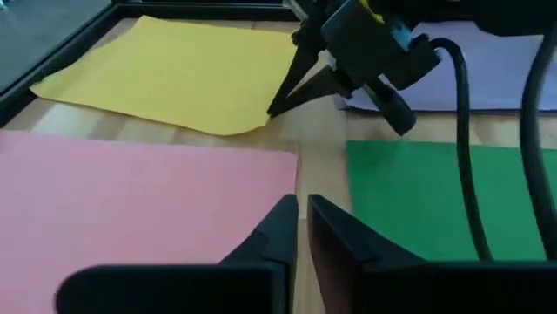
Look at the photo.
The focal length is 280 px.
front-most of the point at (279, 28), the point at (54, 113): point at (54, 113)
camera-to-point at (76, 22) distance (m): 2.21
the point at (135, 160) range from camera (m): 0.26
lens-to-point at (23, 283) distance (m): 0.19
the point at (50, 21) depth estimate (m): 2.23
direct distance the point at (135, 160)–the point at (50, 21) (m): 2.83
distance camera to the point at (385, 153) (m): 0.27
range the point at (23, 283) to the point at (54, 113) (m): 0.20
